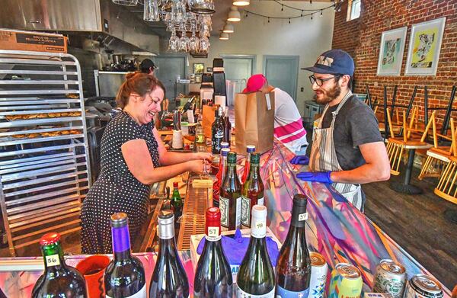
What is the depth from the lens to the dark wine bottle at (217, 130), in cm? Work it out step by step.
Opposite edges: (218, 106), (218, 154)
Actual size parallel to the image plane: about 33.2 cm
Size in the image = 154 - 106 = 48 px
Focal length: about 290 px
Depth = focal length * actual size / size in the image = 290 * 33.2 / 48 = 200.6 cm
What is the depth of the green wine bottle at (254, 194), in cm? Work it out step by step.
Opposite edges: (251, 154), (249, 227)
Actual size parallel to the image plane: about 25.9 cm
Size in the image = sqrt((251 - 249)^2 + (227 - 154)^2) = 73 px
Depth = focal length * actual size / size in the image = 290 * 25.9 / 73 = 102.9 cm
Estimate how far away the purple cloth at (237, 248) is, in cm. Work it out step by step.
Opposite edges: (196, 246), (278, 249)
Actual size parallel to the image plane: about 20.8 cm
Size in the image = sqrt((278 - 196)^2 + (249 - 246)^2) = 82 px
Depth = focal length * actual size / size in the image = 290 * 20.8 / 82 = 73.6 cm
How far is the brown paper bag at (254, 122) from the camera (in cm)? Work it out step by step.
Opposite edges: (259, 91), (259, 153)
Actual size parallel to the image plane: about 36.4 cm
Size in the image = 153 - 91 = 62 px
Depth = focal length * actual size / size in the image = 290 * 36.4 / 62 = 170.3 cm
